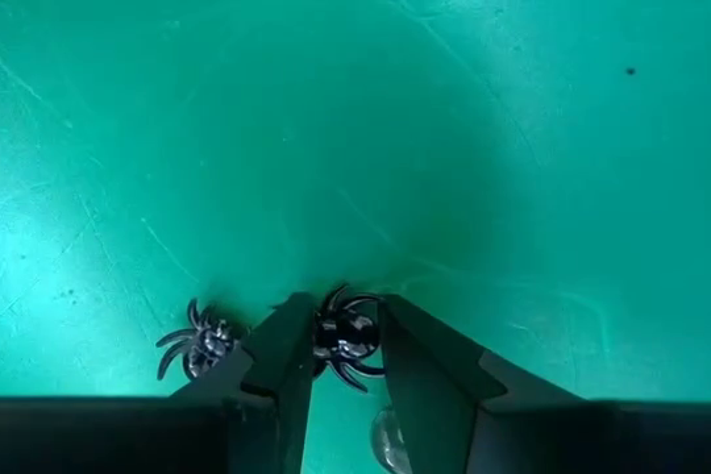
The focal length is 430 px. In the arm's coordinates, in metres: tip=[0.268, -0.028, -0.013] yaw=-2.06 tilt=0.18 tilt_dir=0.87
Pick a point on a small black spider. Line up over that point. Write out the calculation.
Small black spider: at (348, 329)
Spot straight below the gripper: (351, 311)
Gap right in the picture ≈ 0.000 m
Gap up in the picture ≈ 0.000 m
Picture right, in the arm's axes = (cos(yaw), sin(yaw)) = (cos(-2.06), sin(-2.06)) = (-0.470, -0.883)
Picture up, in the arm's axes = (-sin(yaw), cos(yaw)) = (0.883, -0.470)
Move = gap right × picture right + gap up × picture up = 0.000 × (-0.470, -0.883) + 0.000 × (0.883, -0.470) = (0.000, 0.000) m
New position = tip + move = (0.268, -0.028) + (0.000, 0.000) = (0.268, -0.028) m
Distance to move = √(0.000² + 0.000²) = 0.000 m
Lined up before moving (within 0.02 m)? 0.000 < 0.02, so yes
